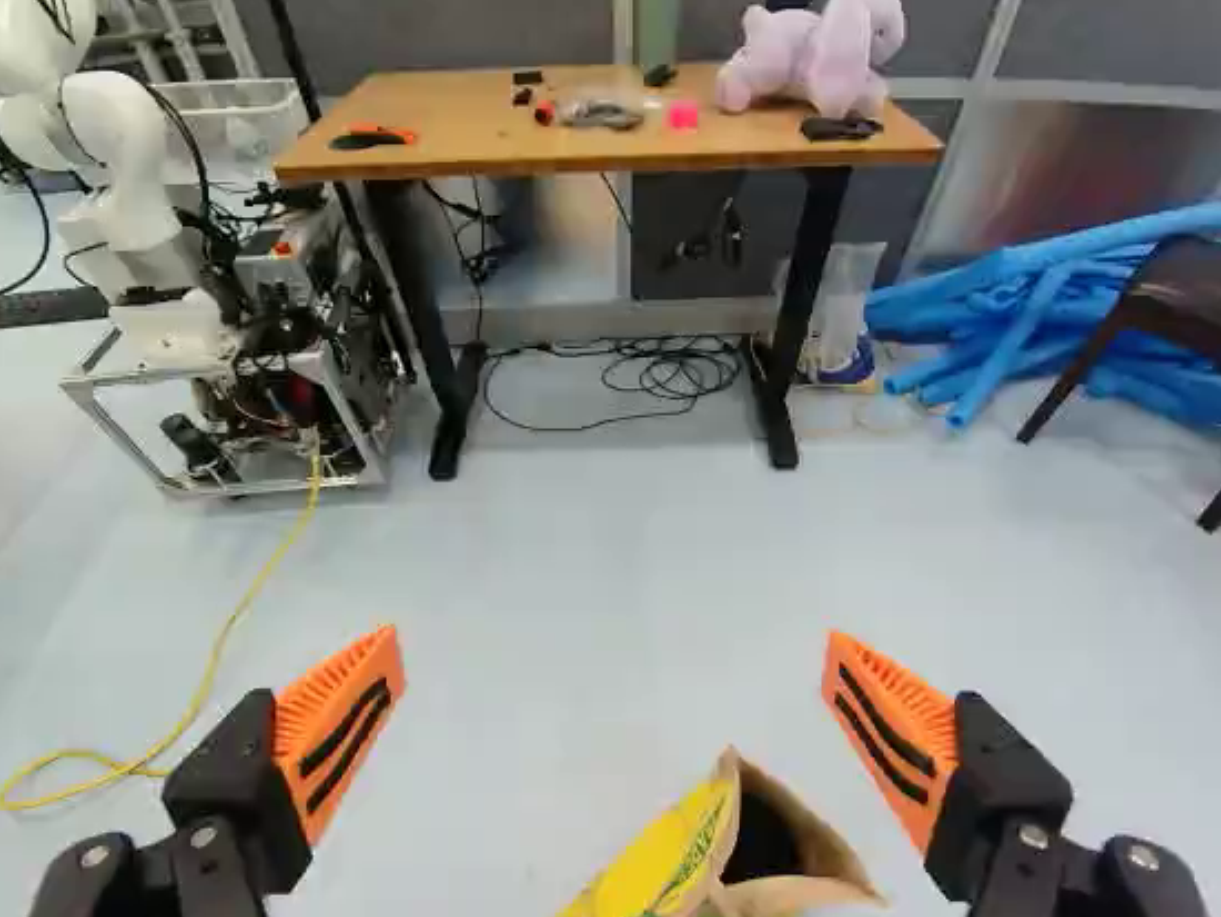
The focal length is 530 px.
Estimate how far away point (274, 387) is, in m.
1.136
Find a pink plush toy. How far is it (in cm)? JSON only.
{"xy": [800, 54], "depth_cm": 90.7}
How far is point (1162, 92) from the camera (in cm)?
126.3
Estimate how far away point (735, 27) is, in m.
1.147
